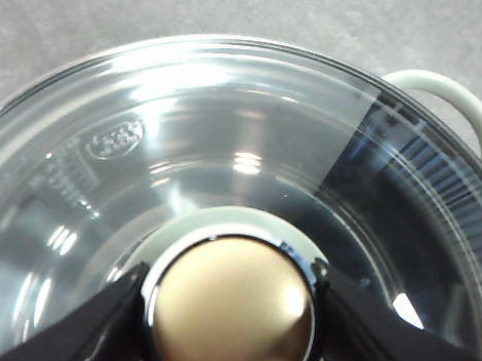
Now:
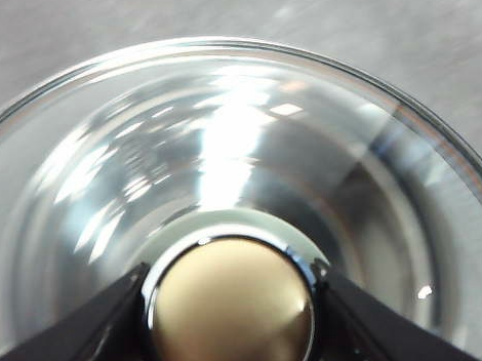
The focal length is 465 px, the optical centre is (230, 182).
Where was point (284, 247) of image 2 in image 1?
moved
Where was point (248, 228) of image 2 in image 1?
moved
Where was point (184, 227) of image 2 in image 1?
moved
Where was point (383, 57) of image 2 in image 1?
[396, 4]
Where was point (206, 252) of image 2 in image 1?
moved
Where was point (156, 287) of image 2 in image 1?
moved
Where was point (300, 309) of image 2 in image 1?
moved
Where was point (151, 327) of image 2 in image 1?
moved
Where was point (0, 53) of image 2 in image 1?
out of view
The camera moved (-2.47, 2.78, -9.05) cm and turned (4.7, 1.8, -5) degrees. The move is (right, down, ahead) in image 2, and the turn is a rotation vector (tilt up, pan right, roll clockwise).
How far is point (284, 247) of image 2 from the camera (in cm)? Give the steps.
Match in image 1: it moved, so can't triangulate
Estimated depth ≈ 11.0 cm
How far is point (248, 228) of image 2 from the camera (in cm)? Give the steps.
Match in image 1: it moved, so can't triangulate
Estimated depth ≈ 11.1 cm
